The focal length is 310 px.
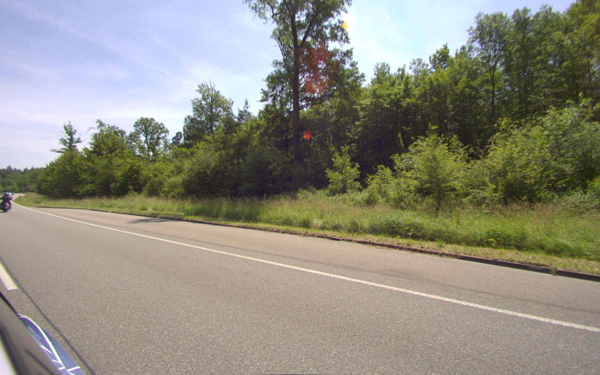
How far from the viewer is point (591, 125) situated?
1436 centimetres

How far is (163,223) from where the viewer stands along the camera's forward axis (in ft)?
50.3

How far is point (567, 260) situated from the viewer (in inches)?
250

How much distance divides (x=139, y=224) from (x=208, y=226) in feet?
12.4

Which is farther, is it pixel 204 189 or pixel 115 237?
pixel 204 189

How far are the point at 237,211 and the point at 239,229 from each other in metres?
6.39

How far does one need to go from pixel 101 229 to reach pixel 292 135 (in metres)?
28.1

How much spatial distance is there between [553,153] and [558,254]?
870cm

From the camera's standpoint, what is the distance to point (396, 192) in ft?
63.8

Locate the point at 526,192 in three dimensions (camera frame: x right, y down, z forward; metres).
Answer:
(8.91, 0.25, 12.04)

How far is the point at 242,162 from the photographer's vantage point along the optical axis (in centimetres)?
2856

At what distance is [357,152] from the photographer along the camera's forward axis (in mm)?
27586

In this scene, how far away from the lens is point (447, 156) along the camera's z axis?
540 inches

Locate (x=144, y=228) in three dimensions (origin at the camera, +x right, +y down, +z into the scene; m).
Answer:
(-6.28, 1.71, 13.01)

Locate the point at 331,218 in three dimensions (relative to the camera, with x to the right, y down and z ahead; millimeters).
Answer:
(1628, 1397, 13918)

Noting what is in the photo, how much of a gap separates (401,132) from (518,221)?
58.0ft

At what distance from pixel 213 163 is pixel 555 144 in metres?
23.0

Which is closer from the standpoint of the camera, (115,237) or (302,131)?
(115,237)

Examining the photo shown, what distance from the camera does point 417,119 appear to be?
32441 mm

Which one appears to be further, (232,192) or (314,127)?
(314,127)

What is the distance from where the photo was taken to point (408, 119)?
1130 inches

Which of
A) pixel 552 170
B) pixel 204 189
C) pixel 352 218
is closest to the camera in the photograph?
pixel 352 218

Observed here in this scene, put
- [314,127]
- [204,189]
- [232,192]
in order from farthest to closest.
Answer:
[314,127], [204,189], [232,192]
